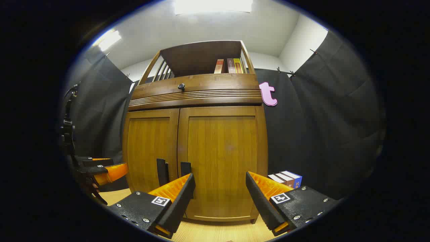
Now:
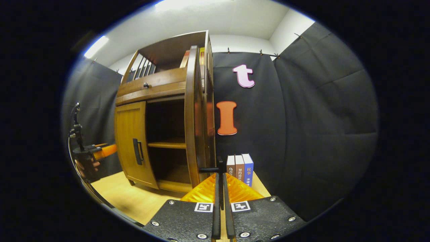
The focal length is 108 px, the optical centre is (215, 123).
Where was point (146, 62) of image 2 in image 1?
[166, 69]
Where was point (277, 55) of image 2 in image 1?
[293, 73]
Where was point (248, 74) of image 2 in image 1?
[271, 92]
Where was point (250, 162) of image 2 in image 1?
[298, 176]
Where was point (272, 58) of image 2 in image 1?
[288, 76]
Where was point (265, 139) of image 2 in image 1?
[290, 156]
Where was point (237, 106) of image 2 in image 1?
hidden
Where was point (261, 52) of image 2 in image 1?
[279, 69]
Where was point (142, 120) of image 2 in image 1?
[173, 133]
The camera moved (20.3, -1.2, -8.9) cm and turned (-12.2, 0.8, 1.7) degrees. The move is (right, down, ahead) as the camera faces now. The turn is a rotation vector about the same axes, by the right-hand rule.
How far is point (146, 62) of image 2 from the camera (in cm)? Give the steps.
Match in image 1: (166, 69)
Lens distortion: too large to triangulate
Depth: about 72.3 cm
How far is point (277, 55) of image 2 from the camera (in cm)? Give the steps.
Match in image 1: (293, 73)
Lens distortion: too large to triangulate
Depth: about 86.6 cm
